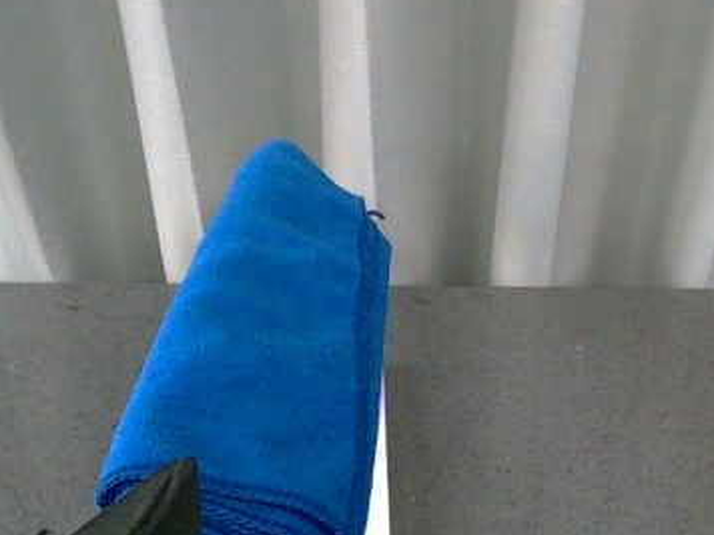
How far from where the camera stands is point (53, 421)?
1.800ft

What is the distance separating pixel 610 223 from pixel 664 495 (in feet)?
0.97

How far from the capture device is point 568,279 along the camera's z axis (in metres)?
0.71

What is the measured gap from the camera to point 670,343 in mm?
619

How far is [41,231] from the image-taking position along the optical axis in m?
0.70

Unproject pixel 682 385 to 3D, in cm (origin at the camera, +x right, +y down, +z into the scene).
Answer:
(24.2, 8.7, 56.8)

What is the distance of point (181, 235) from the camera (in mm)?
691

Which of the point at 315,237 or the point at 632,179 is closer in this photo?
the point at 315,237

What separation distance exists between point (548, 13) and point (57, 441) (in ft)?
1.47

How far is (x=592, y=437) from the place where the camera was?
51.9 cm

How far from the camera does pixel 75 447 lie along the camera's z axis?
0.53 m

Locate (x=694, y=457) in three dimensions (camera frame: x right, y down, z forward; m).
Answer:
(0.222, 0.125, 0.498)

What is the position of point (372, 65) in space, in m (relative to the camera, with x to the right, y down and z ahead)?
(0.013, -0.148, 0.601)

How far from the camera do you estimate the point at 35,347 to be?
0.63m

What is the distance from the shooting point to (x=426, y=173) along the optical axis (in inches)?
26.23

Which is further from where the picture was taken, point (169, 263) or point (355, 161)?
point (169, 263)

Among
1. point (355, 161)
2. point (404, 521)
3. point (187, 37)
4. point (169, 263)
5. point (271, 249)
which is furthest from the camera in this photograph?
point (169, 263)

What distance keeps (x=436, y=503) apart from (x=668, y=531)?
0.14 meters

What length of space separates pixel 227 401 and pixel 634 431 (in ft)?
1.09

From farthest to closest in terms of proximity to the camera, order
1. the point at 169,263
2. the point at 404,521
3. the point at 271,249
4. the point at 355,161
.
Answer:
the point at 169,263, the point at 355,161, the point at 404,521, the point at 271,249

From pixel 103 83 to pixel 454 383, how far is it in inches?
14.24

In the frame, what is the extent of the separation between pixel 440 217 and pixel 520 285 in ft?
0.31
